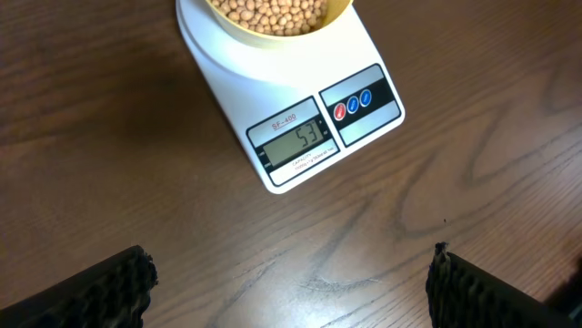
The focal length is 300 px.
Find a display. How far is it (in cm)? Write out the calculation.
Pixel: (304, 136)
Endpoints: (268, 156), (318, 129)
Size in the image = √((318 − 268)² + (156 − 129)²) = 57 px
Real size ≈ 5.0 cm
Depth = focal length × real size / size in the image = 300 × 5.0 / 57 = 26.3 cm
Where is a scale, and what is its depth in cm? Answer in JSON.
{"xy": [307, 97], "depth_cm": 25.5}
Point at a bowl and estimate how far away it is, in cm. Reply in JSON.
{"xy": [251, 37], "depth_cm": 19.9}
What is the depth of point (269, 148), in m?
0.25
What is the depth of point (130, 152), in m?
0.24
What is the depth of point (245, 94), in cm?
24.3
